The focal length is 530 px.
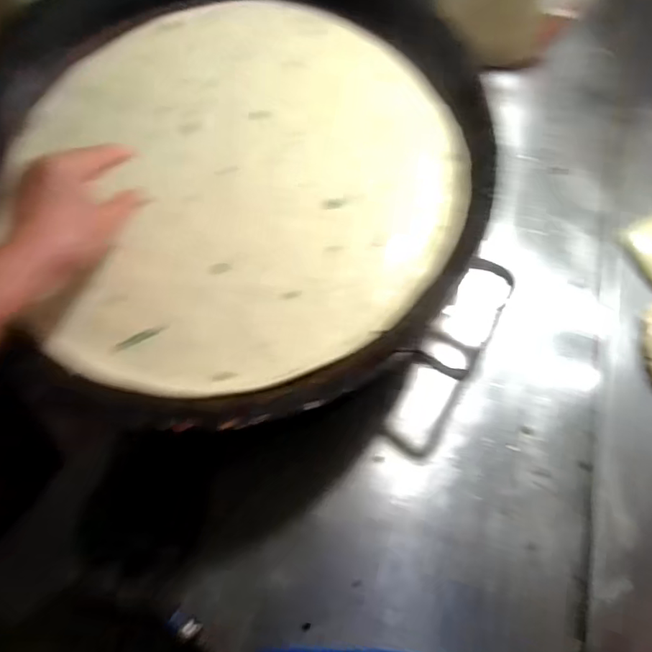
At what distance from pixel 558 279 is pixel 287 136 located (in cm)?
34.9

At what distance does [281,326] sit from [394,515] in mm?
223

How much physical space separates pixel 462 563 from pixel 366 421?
0.16m

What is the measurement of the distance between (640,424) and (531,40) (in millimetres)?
496

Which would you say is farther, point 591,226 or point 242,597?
point 591,226

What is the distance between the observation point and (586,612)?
1.638ft

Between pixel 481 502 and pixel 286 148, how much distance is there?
16.21 inches

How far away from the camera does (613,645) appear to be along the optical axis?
0.49 metres

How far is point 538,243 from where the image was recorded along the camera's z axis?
62.7cm

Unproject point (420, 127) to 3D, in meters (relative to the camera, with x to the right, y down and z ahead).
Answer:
(0.097, -0.205, 0.534)

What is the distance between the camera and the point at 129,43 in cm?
59.6

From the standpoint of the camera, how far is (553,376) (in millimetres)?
582

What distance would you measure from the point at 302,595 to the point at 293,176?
1.334 feet

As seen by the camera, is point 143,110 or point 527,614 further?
point 143,110

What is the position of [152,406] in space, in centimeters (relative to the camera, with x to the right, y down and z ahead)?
(-12.5, 5.7, 39.9)

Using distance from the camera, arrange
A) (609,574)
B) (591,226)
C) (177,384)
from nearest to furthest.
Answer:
(177,384), (609,574), (591,226)

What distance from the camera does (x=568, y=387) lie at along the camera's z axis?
573 millimetres

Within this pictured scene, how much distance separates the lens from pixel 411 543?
1.745 ft

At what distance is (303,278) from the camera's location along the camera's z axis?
50.7 centimetres

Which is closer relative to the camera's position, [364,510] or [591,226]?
[364,510]

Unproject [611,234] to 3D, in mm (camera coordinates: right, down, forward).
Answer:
(338, -108, 611)

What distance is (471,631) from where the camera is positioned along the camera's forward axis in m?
0.50

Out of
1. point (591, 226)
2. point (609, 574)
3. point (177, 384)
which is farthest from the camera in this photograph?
point (591, 226)
